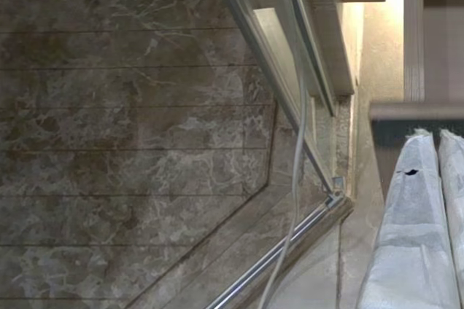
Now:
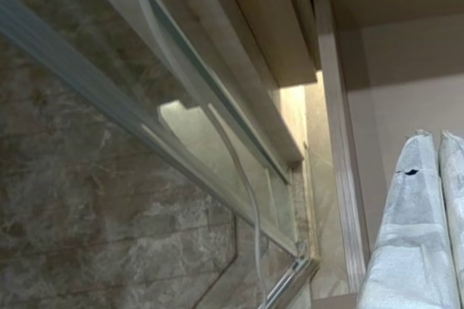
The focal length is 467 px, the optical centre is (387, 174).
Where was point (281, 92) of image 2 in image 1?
[345, 10]
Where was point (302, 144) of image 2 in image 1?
[354, 80]
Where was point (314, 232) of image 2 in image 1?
[353, 172]
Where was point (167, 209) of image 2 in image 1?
[203, 125]
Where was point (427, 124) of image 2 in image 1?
out of view
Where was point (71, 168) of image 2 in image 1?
[112, 71]
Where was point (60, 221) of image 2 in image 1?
[94, 122]
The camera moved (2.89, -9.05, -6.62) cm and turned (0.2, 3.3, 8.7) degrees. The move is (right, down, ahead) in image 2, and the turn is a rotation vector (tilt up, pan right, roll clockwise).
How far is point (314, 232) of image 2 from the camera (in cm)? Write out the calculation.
In image 1: (353, 172)
Lens distortion: small
Without the rotation = (353, 172) rotated by (-0.2, -3.3, -8.7) degrees = (326, 181)
Parallax in y = 181 - 232 = -51 px
Pixels from centre = 181 - 174 = 7 px
Depth = (focal length × move down - pixels from centre × move ahead) / parallax = (467 × (-9.05) - 7 × (-6.62)) / (-51) = (-4226.35 - (-46.34)) / (-51) = -4180.01 / (-51) = 82.0 cm
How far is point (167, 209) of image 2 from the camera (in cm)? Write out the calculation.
In image 1: (203, 125)
Lens distortion: small
Without the rotation = (203, 125) rotated by (-0.2, -3.3, -8.7) degrees = (166, 157)
Parallax in y = 157 - 209 = -52 px
Pixels from centre = 157 - 174 = -17 px
Depth = (focal length × move down - pixels from centre × move ahead) / parallax = (467 × (-9.05) - (-17) × (-6.62)) / (-52) = (-4226.35 - 112.54) / (-52) = -4338.89 / (-52) = 83.4 cm
